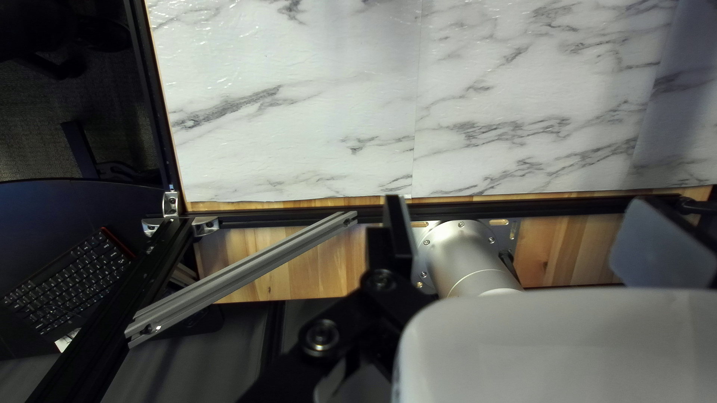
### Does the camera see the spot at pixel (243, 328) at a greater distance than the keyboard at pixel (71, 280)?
Yes.

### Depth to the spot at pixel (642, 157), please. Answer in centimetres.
The z-distance from the camera to the spot at pixel (642, 157) is 55.3 centimetres.

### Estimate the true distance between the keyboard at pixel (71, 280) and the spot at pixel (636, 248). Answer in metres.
In the real scene, the keyboard at pixel (71, 280) and the spot at pixel (636, 248) are separated by 0.909 metres, point to point.

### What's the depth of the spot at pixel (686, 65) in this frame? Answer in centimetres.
The z-distance from the camera to the spot at pixel (686, 65) is 50.2 centimetres.

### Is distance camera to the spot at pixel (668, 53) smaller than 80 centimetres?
Yes.

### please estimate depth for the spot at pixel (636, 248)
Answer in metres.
From the lens, the spot at pixel (636, 248) is about 0.137 metres away.

